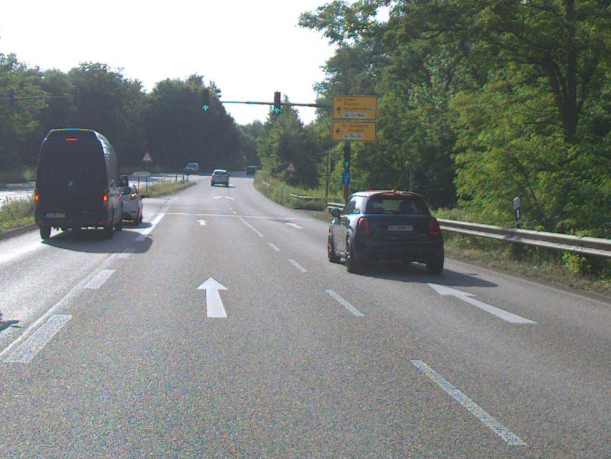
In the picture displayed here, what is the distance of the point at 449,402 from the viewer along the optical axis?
7.35 m

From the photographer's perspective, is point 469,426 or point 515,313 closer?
point 469,426

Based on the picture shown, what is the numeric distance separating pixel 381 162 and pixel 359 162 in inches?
71.9

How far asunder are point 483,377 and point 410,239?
878 cm

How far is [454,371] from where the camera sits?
28.4 feet

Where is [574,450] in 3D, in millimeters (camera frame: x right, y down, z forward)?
(1604, 1257, 6152)

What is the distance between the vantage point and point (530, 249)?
69.2 feet

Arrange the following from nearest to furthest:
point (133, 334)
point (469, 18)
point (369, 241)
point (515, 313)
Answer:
point (133, 334)
point (515, 313)
point (369, 241)
point (469, 18)

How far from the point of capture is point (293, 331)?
1065 centimetres

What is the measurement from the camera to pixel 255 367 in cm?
852

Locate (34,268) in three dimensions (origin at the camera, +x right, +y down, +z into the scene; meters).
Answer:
(-4.90, 0.67, 17.68)

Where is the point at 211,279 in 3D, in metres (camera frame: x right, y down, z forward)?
(-1.54, 0.77, 16.20)

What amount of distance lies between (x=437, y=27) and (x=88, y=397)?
20.6 meters

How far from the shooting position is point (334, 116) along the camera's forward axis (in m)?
51.8

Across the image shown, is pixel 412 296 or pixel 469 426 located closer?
pixel 469 426

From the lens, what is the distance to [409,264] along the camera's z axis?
17160 millimetres

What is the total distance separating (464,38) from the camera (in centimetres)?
2711

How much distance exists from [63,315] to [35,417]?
16.4 feet

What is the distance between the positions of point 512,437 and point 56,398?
3161 millimetres

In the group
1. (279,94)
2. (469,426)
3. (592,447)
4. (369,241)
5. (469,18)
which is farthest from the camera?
(279,94)

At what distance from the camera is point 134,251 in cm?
2228

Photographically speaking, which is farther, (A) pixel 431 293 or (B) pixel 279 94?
(B) pixel 279 94

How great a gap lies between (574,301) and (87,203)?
14772mm
